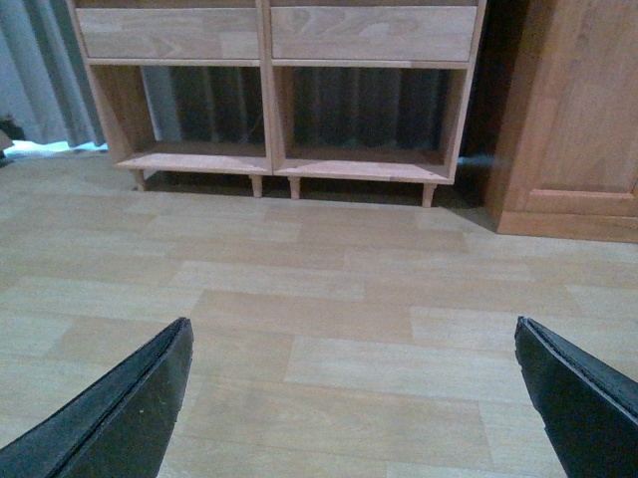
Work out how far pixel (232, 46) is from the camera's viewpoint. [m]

Around 1.133 metres

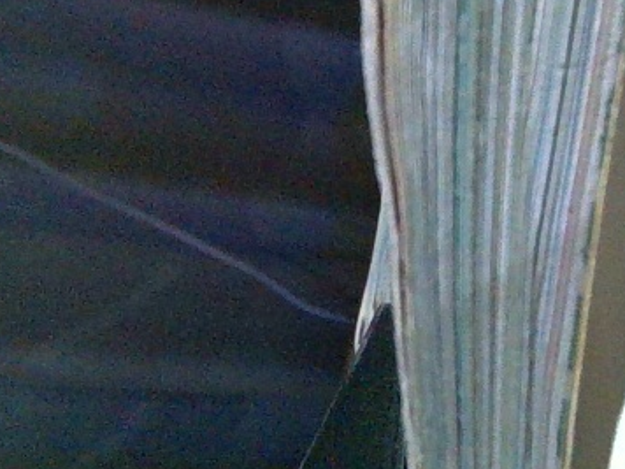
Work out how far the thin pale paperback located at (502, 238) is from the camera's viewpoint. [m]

Around 0.060 metres

